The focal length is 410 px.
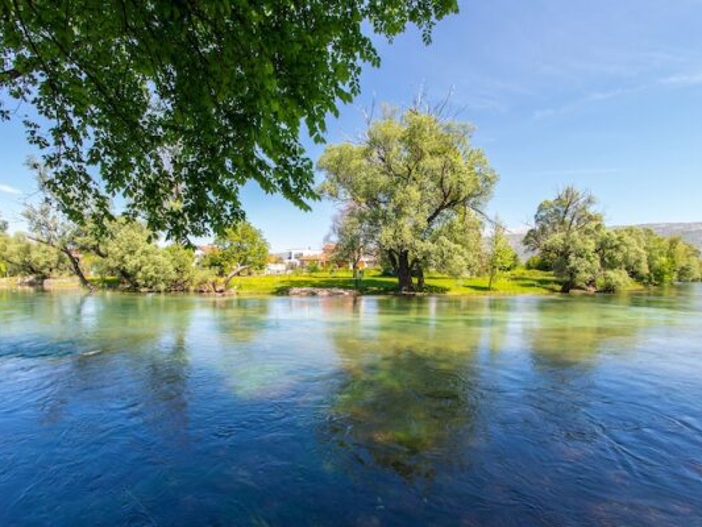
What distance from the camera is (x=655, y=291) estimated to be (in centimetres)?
5970

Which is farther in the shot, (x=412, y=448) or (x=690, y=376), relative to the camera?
(x=690, y=376)

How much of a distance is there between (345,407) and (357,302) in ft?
91.3

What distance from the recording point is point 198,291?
46.6 m

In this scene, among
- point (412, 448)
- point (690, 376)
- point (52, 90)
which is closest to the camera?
point (412, 448)

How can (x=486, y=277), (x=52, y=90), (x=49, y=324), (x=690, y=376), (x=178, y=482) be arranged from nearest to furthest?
1. (x=178, y=482)
2. (x=52, y=90)
3. (x=690, y=376)
4. (x=49, y=324)
5. (x=486, y=277)

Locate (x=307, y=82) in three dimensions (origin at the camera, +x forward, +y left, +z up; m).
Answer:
(6.00, 0.64, 2.65)

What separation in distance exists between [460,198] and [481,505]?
129ft

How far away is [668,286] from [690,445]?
89660 millimetres

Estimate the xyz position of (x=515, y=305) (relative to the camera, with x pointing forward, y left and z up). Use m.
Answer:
(35.79, -13.97, -3.54)

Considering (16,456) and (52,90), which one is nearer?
(16,456)

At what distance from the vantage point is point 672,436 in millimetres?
7455

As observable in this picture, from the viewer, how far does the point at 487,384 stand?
34.7 feet

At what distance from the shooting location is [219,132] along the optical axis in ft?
22.8

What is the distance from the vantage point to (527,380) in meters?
11.0

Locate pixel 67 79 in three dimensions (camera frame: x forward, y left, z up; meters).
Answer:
(7.94, 5.63, 3.65)

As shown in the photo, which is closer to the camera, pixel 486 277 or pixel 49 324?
pixel 49 324

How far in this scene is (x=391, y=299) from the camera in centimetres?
3856

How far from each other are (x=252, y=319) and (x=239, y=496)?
19.0m

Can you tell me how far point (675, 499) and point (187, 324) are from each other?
19881mm

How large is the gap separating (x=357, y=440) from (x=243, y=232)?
144ft

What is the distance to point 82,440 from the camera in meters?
6.67

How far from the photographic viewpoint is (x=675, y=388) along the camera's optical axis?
10.5 m
